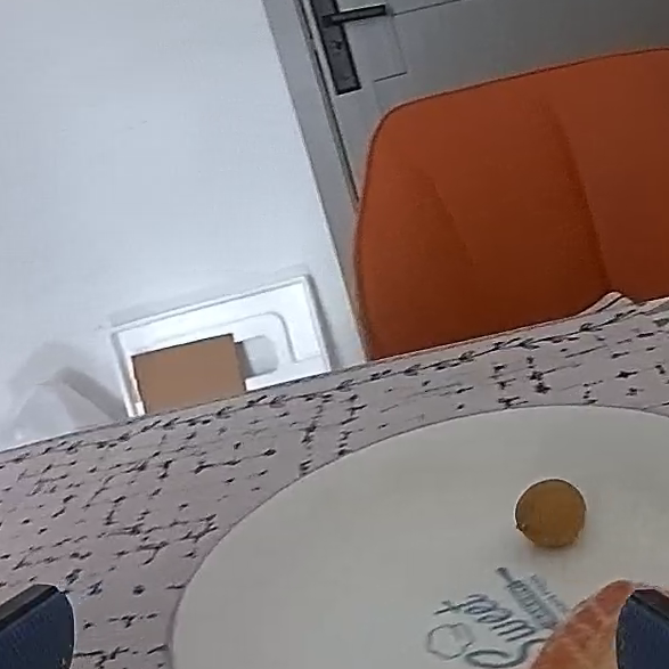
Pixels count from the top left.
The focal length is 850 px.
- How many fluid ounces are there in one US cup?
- 8 fluid ounces
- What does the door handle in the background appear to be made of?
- It appears to be made of dark metal.
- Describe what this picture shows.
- A white plate with a small round yellow-brown fruit and a partly visible orange-pink object sits on a patterned tablecloth, with an orange chair, a grey door and a white wall behind it.
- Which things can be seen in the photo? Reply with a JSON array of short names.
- ["white plate", "small round yellow-brown fruit", "orange-pink object", "patterned tablecloth", "orange chair", "grey door", "dark door handle", "white wall", "white tray-like object", "brown rectangular piece", "dark gripper tips"]
- Determine whether the small yellow-brown fruit at x=551, y=511 is narrower than 12mm.
- Nope.
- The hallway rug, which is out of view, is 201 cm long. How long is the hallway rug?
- The hallway rug is 201 cm long.
- Estimate how far the white plate at x=317, y=619 lies from the small yellow-brown fruit at x=551, y=511 in the physical scene. In millimeters, please. Reply in plain English.
- distance from the small yellow-brown fruit at x=551, y=511 to the white plate at x=317, y=619 is roughly 95mm
